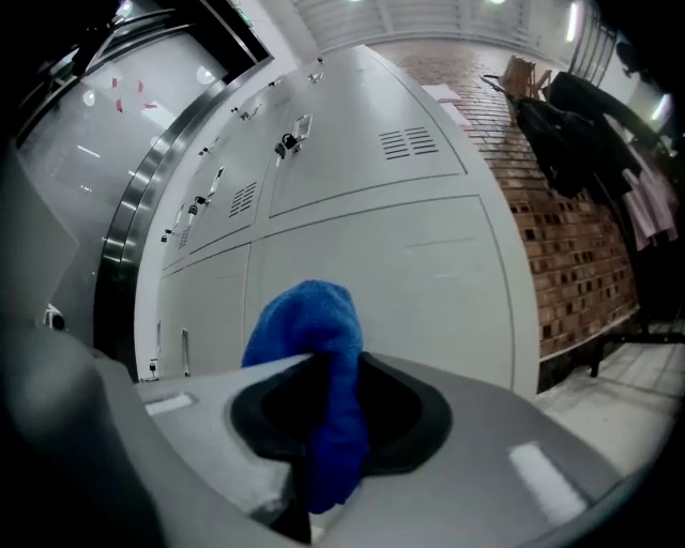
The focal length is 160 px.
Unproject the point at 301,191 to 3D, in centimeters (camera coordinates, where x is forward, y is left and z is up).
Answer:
(20.8, 5.9, 11.4)

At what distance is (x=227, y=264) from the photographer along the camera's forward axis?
0.231 meters

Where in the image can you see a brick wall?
[573,257]

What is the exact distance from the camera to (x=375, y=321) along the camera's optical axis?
0.138m

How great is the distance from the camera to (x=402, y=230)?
14.7 cm

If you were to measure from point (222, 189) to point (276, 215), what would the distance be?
258mm

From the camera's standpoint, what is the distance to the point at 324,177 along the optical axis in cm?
19.9

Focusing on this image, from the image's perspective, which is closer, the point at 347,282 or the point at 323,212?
the point at 347,282

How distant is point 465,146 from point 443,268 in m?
0.166

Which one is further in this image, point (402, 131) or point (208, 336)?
point (208, 336)

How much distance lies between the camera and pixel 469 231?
4.90 inches

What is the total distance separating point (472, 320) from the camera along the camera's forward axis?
0.110m

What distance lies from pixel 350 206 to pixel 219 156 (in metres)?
0.614

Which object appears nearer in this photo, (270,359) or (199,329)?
(270,359)

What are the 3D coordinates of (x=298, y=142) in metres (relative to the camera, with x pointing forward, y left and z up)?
(0.249, 0.085, 0.243)

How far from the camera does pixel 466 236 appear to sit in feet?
0.410

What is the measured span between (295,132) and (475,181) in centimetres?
33.5

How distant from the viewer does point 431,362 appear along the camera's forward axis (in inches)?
4.50
